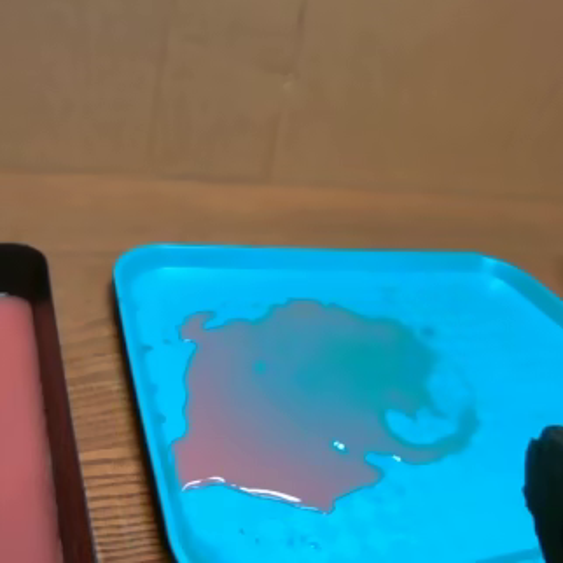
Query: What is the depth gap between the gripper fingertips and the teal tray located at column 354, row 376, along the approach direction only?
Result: About 0.245 m.
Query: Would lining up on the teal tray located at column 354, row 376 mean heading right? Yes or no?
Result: Yes.
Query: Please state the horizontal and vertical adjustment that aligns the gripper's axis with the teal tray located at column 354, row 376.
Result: Right: 0.070 m, then down: 0.181 m.
